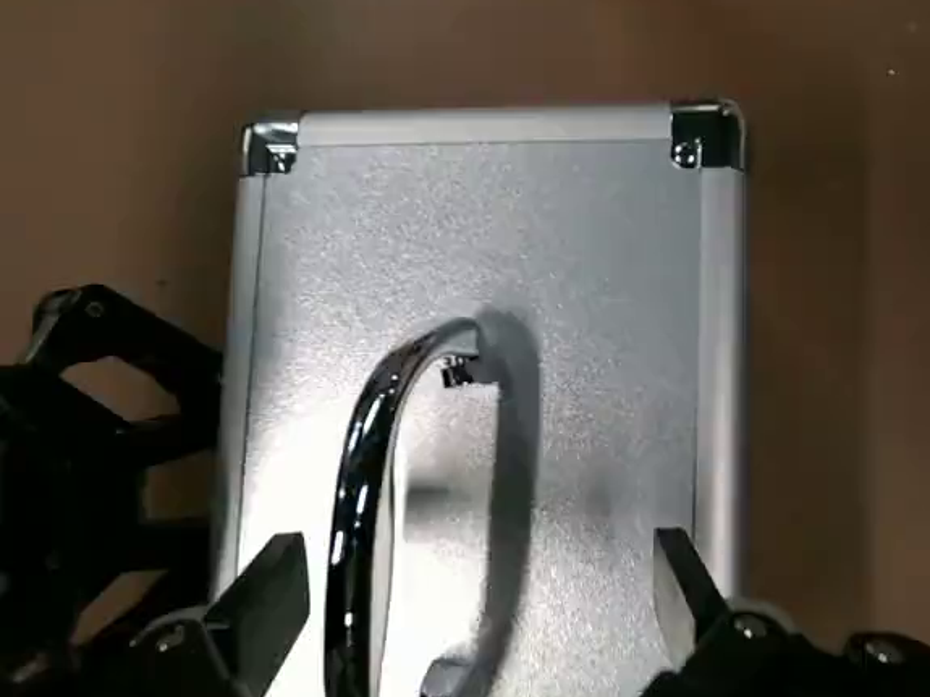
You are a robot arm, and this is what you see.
| the lid @ 487,384 ahead of fingertips along the gripper's axis | 25 mm |
| lateral move to align with the metal handle @ 372,495 | left by 23 mm |
| gripper-frame vertical shift to the lid @ 487,384 | up by 34 mm |
